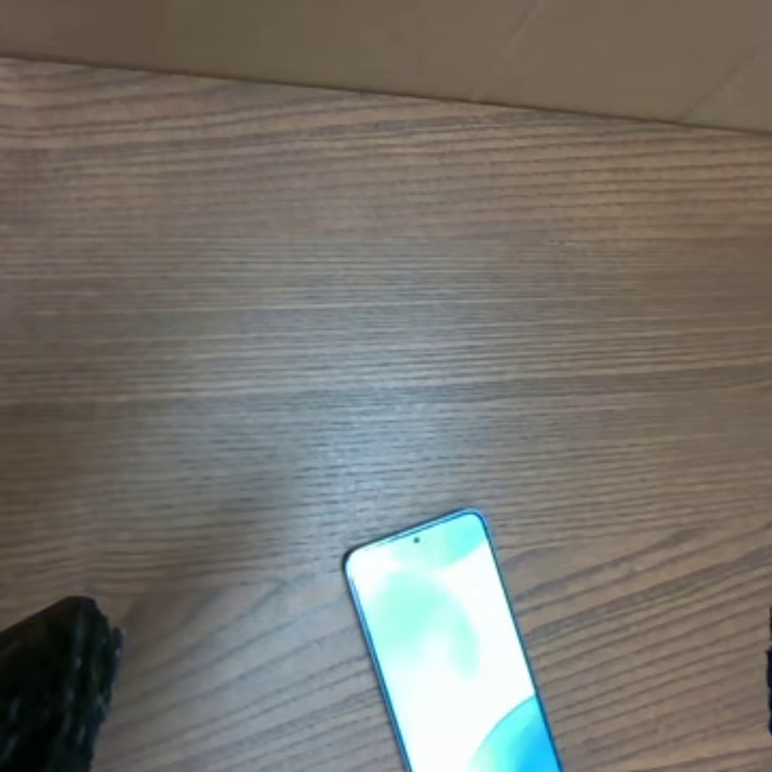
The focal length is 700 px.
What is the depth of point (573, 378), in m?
0.401
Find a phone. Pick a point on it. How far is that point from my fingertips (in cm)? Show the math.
Where the fingertips would meet: at (440, 634), depth ≈ 9.5 cm
Phone: at (442, 640), depth ≈ 34.6 cm
Forward = object depth - fingertip depth = 34.6 - 9.5 = 25.1 cm
Right of the fingertips ≈ -0.1 cm
Down from the fingertips ≈ 9.2 cm
Straight-line distance = √(forward² + right² + down²) = √(25.1² + (-0.1)² + 9.2²) = 26.7 cm
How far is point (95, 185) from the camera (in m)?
0.331
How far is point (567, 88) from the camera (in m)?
0.399
